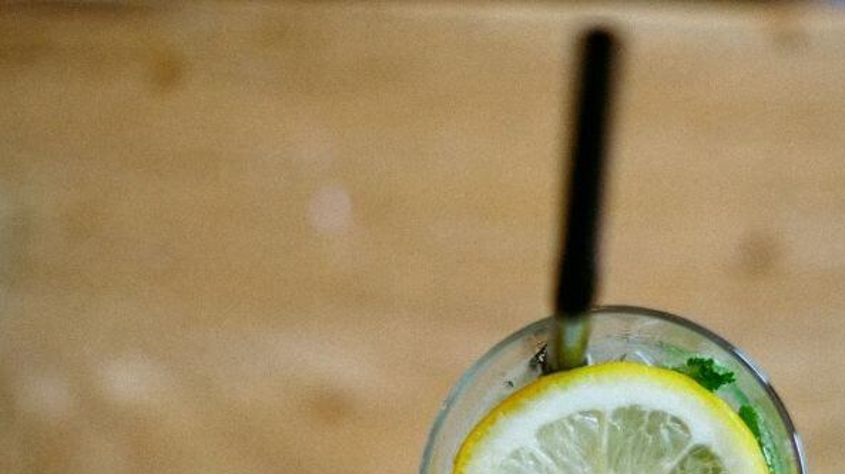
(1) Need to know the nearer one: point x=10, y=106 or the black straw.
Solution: the black straw
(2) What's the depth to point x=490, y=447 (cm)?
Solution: 33.6cm
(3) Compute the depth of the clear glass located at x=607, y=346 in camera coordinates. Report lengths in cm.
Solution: 35.8cm
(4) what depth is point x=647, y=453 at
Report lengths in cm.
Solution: 34.5cm
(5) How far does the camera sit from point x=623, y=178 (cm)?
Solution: 38.7cm
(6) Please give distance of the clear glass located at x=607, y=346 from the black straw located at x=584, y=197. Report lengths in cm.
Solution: 4.3cm
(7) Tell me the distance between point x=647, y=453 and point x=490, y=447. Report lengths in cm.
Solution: 3.0cm
